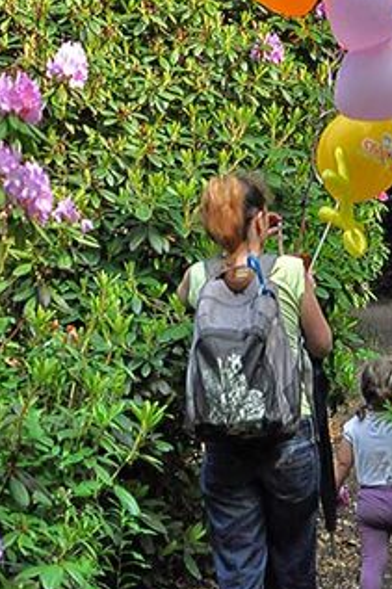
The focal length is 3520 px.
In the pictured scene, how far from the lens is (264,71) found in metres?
13.3

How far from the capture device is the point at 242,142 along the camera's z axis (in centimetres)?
1287

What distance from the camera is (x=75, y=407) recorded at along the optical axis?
373 inches

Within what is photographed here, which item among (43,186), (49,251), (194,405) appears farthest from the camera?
(49,251)

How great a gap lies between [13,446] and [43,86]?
392 cm

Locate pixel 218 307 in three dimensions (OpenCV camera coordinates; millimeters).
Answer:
(63, 37, 9982)

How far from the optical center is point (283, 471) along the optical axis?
1028 centimetres

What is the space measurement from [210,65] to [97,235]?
1158 millimetres

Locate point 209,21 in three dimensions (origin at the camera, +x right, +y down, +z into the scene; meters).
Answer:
(0.05, -1.03, 13.27)

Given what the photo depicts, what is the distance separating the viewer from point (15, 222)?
8.23 metres

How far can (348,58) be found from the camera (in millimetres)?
11757

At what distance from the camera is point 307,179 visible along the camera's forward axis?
13.1m

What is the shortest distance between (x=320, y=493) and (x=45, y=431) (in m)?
3.02

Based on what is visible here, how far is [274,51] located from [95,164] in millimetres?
1393

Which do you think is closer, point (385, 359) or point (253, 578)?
point (253, 578)

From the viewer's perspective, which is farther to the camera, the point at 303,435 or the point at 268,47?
the point at 268,47

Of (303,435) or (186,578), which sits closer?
(303,435)

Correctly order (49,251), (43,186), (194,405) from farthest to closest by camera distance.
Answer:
(49,251) → (194,405) → (43,186)

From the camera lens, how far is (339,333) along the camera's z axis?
1393 cm

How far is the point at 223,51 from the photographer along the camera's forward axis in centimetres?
1321

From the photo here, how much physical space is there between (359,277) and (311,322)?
317 cm

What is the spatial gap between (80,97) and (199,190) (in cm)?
54

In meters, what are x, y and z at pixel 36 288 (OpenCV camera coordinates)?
(-0.52, -0.02, 11.51)
